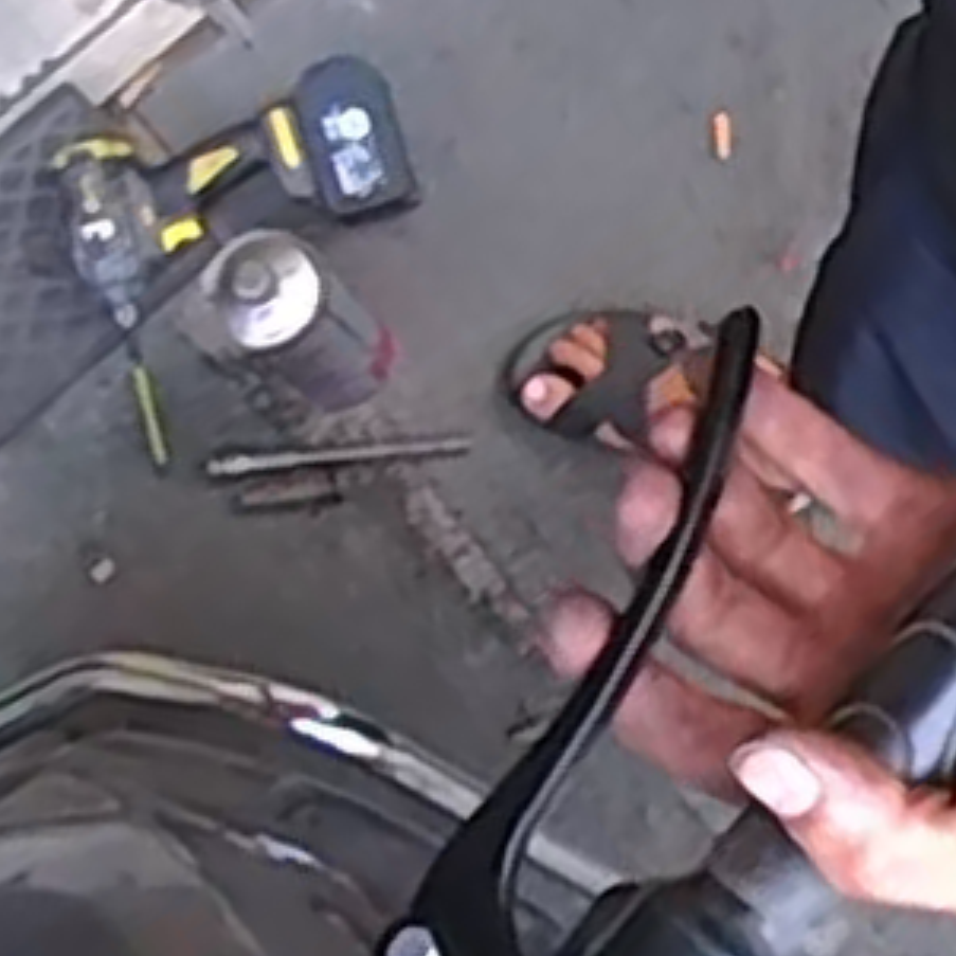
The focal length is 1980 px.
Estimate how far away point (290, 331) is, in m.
1.399
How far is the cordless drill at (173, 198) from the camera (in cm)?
152.9
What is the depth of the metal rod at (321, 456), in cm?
150.9
